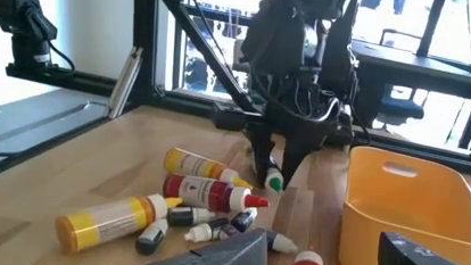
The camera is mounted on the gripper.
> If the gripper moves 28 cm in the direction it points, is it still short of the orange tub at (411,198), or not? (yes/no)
Yes.
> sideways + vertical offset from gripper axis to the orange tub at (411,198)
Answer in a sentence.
The gripper should go 15.0 cm right and 13.8 cm down.
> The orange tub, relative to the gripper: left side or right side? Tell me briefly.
Looks like right.
